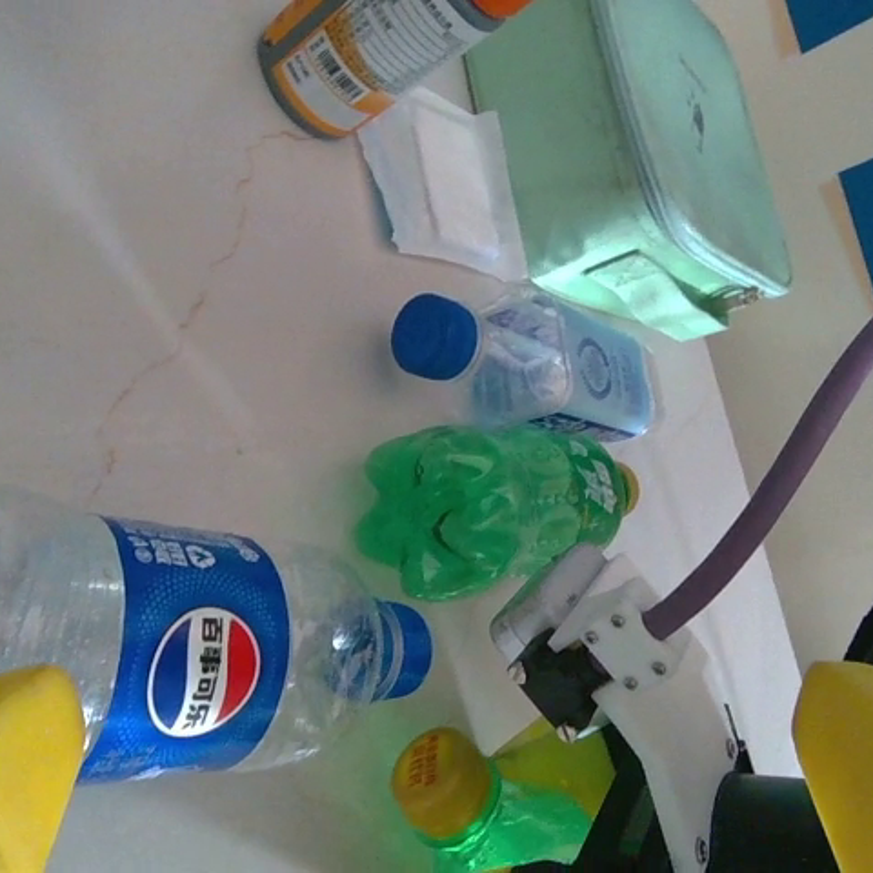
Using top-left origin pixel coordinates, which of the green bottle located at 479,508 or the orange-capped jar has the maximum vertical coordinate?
The green bottle.
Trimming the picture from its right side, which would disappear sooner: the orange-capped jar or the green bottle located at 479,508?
The green bottle.
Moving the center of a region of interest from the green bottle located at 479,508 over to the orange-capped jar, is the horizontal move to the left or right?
Left.
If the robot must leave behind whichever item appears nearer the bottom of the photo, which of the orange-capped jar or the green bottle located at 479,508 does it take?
The orange-capped jar.
